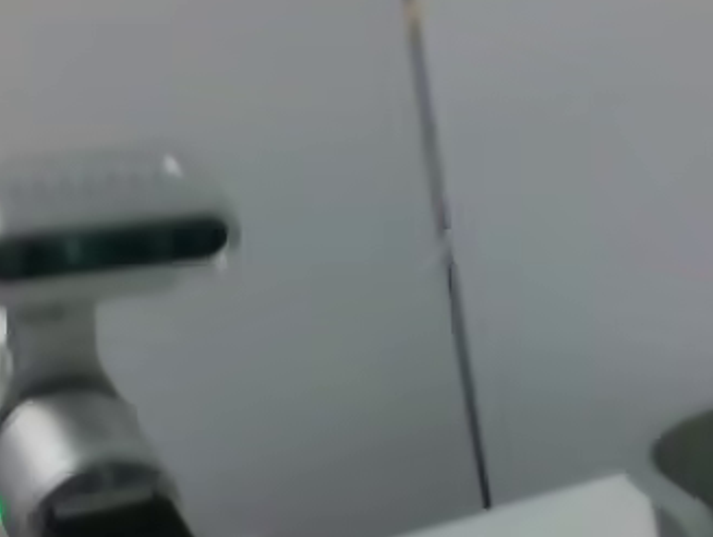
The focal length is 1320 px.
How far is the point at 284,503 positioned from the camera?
91.5 cm

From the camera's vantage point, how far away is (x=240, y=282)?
87.7cm

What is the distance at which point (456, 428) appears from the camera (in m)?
0.933

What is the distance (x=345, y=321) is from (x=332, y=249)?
2.01 inches

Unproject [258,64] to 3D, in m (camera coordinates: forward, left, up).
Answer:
(0.848, 0.062, 0.128)

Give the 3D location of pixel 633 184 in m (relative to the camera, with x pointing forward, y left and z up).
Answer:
(0.886, -0.183, 0.055)

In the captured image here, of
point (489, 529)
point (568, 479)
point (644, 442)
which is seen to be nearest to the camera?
point (644, 442)

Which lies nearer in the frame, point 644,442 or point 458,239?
point 644,442

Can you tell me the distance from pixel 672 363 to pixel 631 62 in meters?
0.209

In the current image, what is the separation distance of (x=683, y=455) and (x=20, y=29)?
52.6 cm

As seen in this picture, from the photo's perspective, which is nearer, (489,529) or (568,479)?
(489,529)

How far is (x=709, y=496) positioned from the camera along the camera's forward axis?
44.7 centimetres

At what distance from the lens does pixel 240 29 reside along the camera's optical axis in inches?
33.10

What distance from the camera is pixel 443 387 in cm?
92.4

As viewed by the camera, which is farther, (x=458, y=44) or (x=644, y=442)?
(x=458, y=44)

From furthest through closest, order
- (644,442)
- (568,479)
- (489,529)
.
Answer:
(568,479) > (489,529) > (644,442)

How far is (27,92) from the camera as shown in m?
0.817

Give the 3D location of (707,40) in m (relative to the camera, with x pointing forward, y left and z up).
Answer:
(0.857, -0.221, 0.142)

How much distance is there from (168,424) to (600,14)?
0.386 metres

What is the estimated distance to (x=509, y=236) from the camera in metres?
0.898

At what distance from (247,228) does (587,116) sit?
9.16 inches

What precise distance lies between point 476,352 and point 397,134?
16.3cm

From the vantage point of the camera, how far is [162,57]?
835 mm
